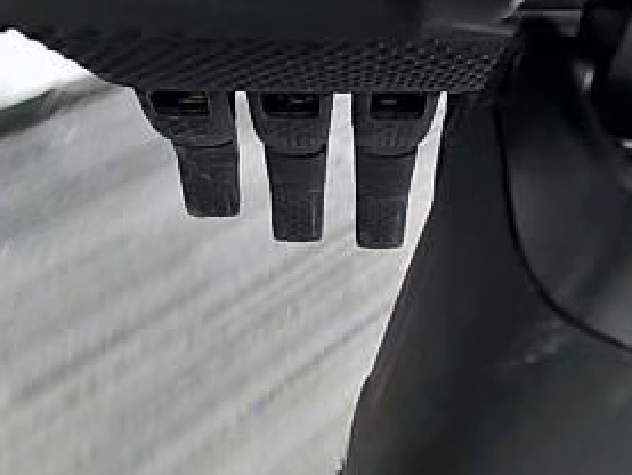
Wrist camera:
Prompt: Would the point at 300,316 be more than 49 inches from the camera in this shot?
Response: no

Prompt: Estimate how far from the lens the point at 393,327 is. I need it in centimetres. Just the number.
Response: 8.4

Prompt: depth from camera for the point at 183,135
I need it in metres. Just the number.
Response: 0.134

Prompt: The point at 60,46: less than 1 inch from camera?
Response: no

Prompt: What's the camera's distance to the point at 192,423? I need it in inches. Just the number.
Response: 26.8

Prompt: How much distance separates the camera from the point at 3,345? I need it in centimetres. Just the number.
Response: 59.6

